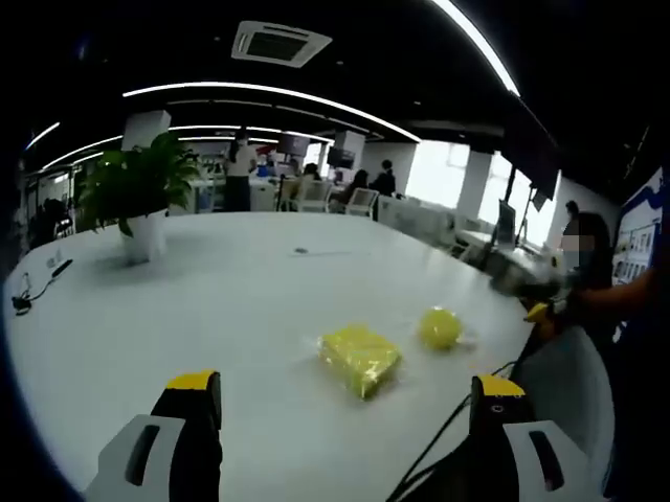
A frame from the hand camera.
Point x=257, y=279 appears at a camera distance of 17.6 inches.
The camera sees point x=300, y=457 at a depth of 6.1 inches.
The camera sees point x=373, y=430 at a depth of 7.8 inches.
Point x=392, y=234 has a depth from the camera of 43.4 inches.
The camera depth at point x=294, y=325 is 13.5 inches.
The picture puts point x=303, y=247 at a depth of 26.8 inches.
Point x=249, y=362 sits 9.9 inches from the camera.
